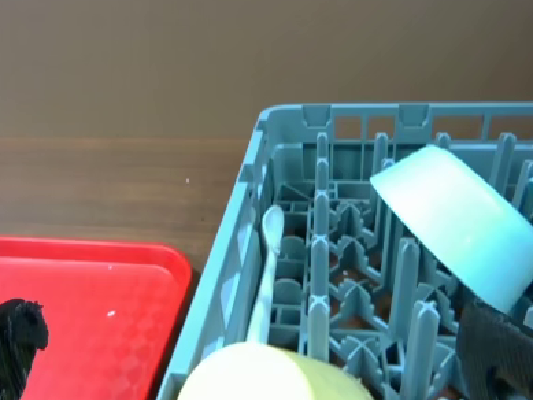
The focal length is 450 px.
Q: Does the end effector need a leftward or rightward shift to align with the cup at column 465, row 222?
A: Right
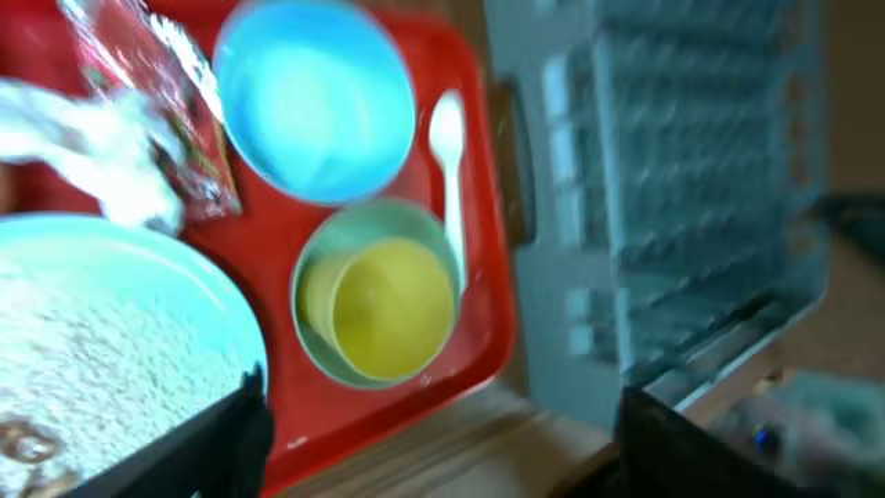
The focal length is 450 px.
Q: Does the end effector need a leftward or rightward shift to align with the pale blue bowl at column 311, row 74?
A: Left
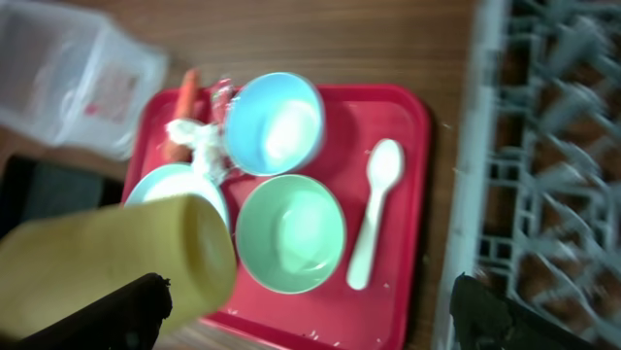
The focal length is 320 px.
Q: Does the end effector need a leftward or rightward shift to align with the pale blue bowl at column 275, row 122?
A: Left
